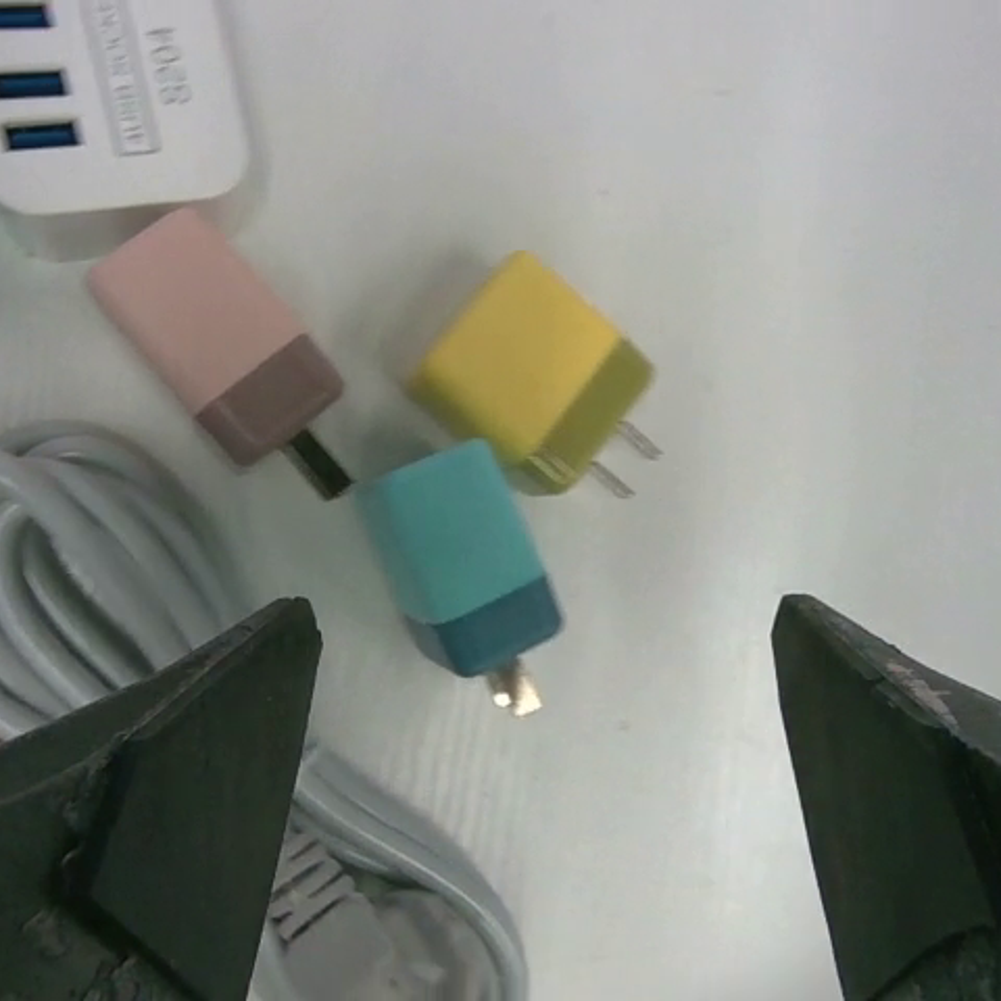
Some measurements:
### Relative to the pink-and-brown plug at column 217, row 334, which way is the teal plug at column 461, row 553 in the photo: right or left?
right

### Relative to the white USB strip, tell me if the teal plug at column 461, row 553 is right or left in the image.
right

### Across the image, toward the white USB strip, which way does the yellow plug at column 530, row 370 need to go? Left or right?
left

